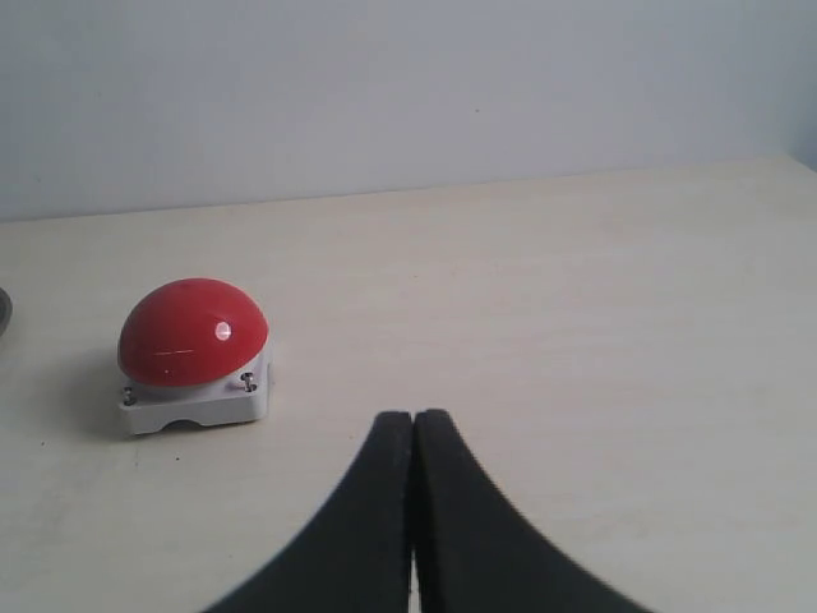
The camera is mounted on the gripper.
> Ignoring left-right and up-down, how far ahead of the fingers along the gripper's pointing direction is the red button? Give it in m.
0.228
> Operator question: is the red button to the gripper's left in this view? Reply YES or NO.
YES
